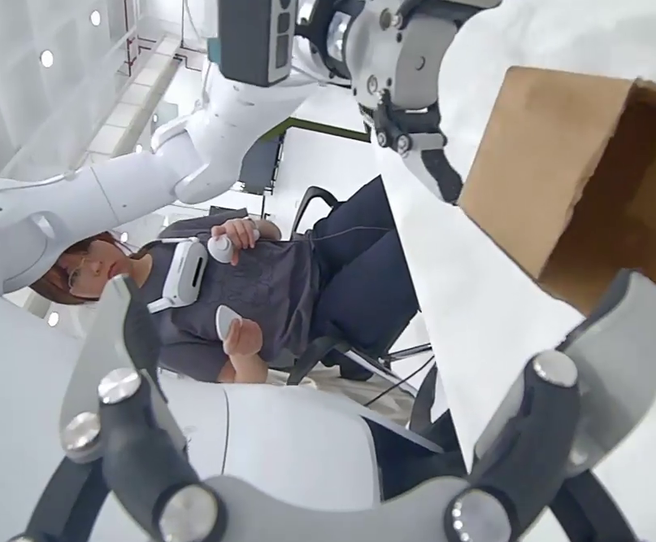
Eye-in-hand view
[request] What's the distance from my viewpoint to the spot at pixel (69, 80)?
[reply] approximately 5.18m
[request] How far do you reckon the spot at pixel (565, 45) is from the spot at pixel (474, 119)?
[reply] approximately 0.11m
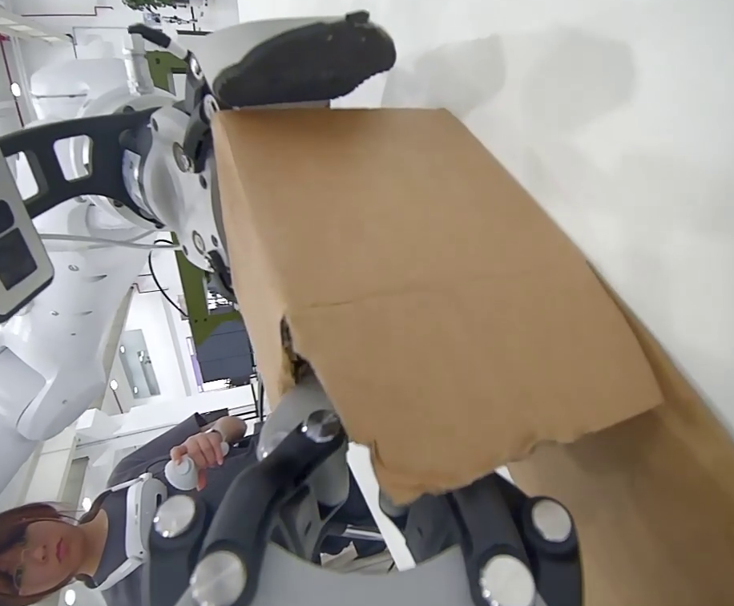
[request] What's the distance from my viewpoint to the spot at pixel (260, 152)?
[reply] approximately 0.10m
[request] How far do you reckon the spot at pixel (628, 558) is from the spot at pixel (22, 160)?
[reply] approximately 0.26m
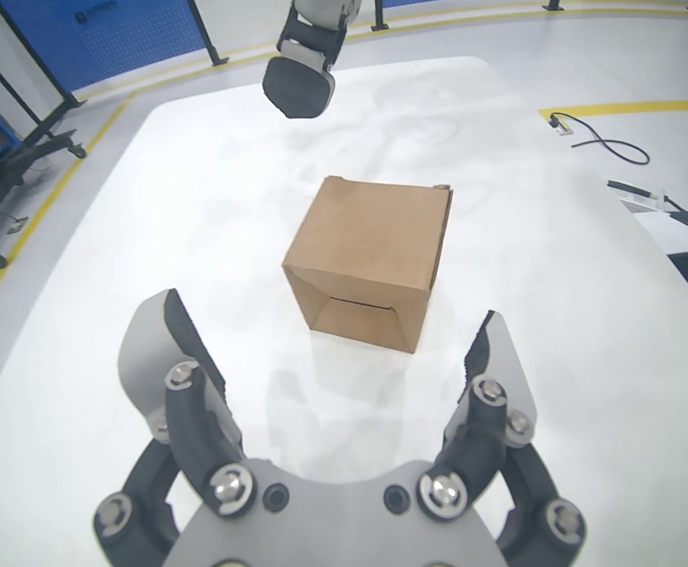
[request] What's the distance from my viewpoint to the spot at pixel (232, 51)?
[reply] approximately 2.47m
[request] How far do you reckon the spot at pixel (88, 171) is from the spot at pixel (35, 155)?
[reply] approximately 0.41m
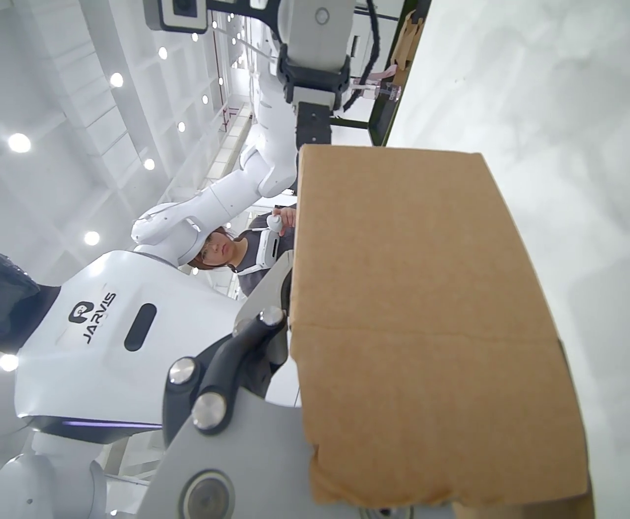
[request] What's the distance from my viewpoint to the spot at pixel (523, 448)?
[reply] approximately 0.05m
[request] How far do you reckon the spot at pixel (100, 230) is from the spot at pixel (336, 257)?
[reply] approximately 5.40m
